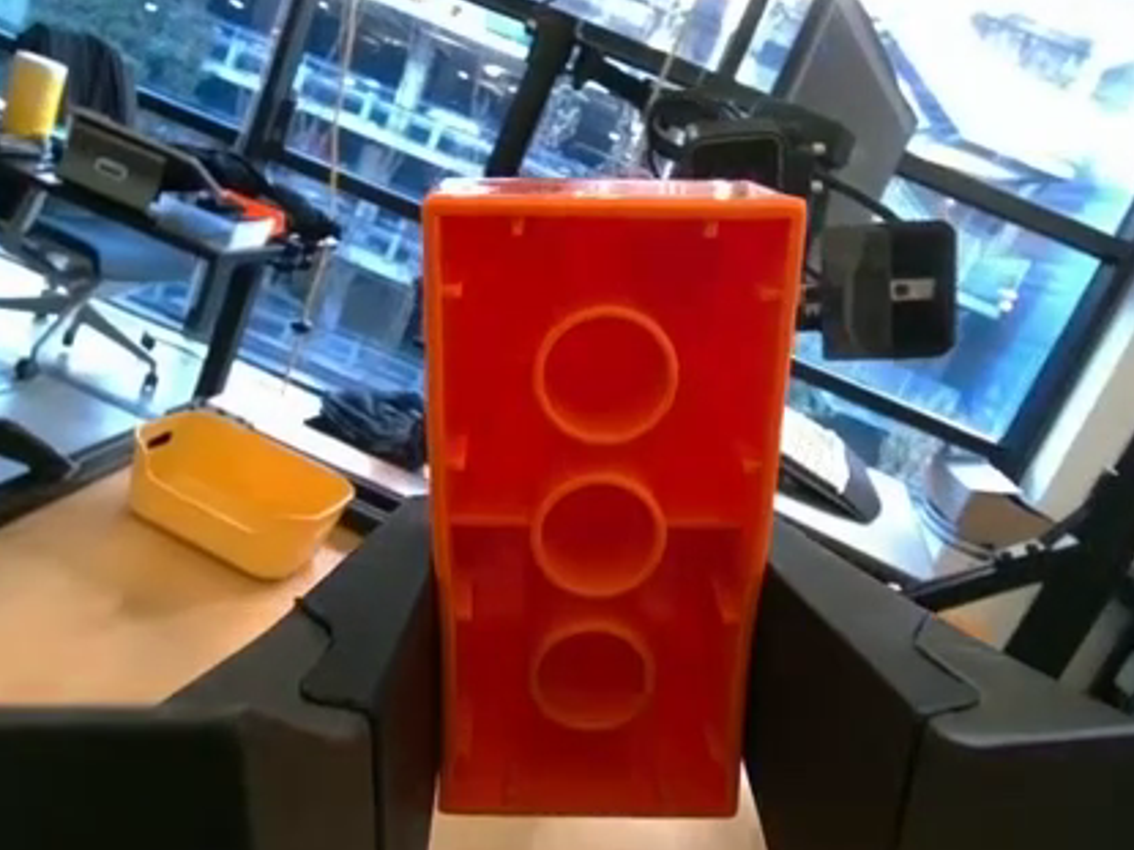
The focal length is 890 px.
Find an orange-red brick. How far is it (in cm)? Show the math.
Pixel: (607, 490)
Opposite edges: (429, 496), (771, 500)
Size in pixels = √((771 − 429)² + (500 − 496)²) = 342 px
Physical size ≈ 3.2 cm
Depth = focal length × physical size / size in pixels = 890 × 3.2 / 342 = 8.3 cm
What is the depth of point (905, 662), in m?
0.065
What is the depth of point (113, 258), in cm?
292.6
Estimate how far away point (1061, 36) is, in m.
3.063
